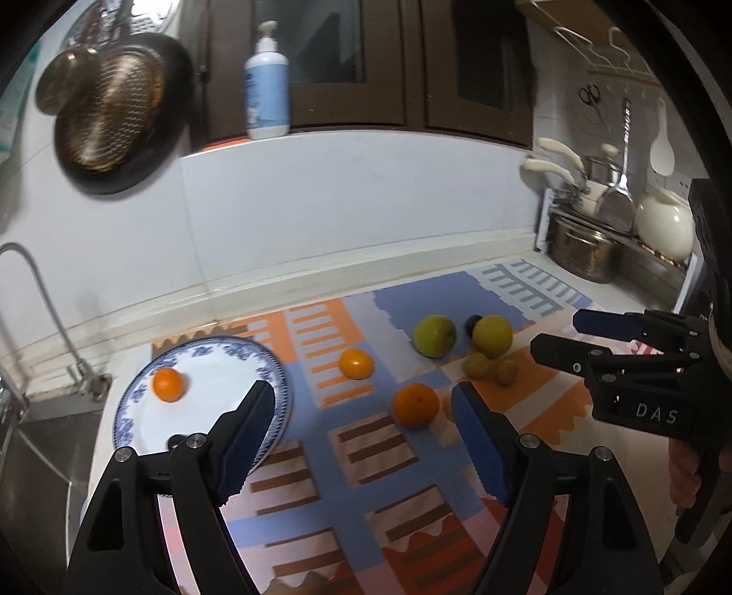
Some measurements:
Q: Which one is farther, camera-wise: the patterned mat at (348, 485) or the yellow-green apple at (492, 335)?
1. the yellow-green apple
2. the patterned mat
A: 1.
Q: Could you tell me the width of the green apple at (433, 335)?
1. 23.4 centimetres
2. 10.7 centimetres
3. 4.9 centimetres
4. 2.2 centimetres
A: 3.
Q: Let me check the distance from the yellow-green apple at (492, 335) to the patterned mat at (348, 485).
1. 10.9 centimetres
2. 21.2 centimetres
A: 2.
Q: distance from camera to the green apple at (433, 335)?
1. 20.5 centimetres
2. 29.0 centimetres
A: 2.
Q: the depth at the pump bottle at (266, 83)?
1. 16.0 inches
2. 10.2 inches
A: 2.
